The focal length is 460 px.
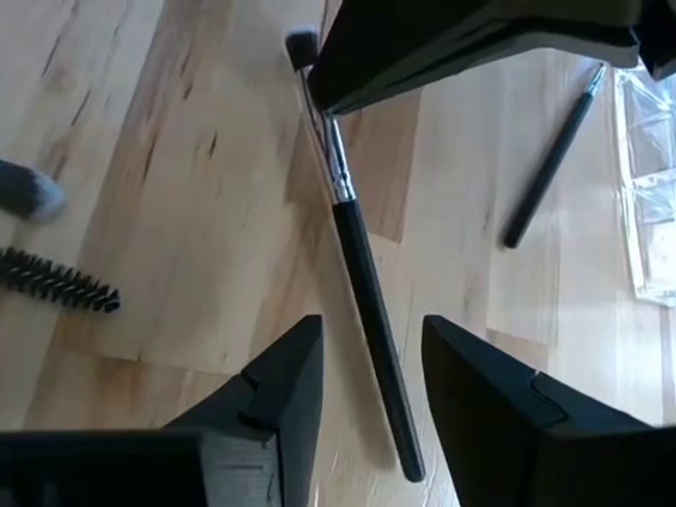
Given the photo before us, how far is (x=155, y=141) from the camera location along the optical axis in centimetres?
11.3

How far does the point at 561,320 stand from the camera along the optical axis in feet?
0.631

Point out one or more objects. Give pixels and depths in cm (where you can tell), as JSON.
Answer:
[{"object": "spoolie", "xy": [55, 282], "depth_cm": 9.4}, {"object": "fluffy-tipped brush", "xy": [11, 183], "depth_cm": 9.2}, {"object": "clear holder", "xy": [675, 183]}, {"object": "slim black brush", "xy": [358, 288], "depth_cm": 13.2}]

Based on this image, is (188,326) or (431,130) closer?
(188,326)

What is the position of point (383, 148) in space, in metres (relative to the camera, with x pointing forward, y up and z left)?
(0.153, 0.035, -0.015)

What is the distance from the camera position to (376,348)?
13.2 centimetres

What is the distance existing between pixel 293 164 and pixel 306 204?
0.041 feet

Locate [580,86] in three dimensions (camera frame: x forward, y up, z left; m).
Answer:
(0.233, 0.085, -0.124)

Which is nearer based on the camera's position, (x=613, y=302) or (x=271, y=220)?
(x=271, y=220)

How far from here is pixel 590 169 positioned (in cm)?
22.6

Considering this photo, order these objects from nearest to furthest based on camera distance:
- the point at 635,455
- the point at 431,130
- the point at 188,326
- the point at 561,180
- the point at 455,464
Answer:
the point at 635,455 → the point at 455,464 → the point at 188,326 → the point at 431,130 → the point at 561,180

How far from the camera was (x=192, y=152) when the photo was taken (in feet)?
0.385

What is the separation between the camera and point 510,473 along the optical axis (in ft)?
0.215

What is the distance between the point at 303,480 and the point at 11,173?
3.26 inches

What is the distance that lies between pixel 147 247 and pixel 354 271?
0.055 m

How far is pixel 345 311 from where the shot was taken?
0.135m

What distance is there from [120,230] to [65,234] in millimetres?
11

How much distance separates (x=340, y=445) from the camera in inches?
5.01
